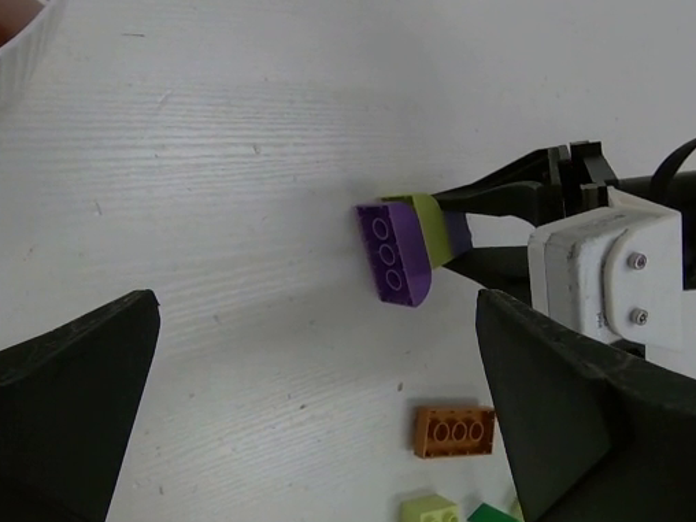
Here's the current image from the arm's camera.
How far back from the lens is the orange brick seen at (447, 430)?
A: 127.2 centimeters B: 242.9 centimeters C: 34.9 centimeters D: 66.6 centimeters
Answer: C
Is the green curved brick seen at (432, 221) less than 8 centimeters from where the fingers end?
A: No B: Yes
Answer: A
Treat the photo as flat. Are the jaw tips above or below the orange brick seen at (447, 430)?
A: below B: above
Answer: B
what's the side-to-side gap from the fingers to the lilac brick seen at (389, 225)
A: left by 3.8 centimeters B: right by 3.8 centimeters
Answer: B
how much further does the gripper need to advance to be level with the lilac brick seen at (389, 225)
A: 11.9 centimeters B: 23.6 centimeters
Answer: A
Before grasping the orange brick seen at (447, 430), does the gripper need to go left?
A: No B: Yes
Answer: A
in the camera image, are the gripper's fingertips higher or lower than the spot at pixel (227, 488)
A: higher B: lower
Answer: A
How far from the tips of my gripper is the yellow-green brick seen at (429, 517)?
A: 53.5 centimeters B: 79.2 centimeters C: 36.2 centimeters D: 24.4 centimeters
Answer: D
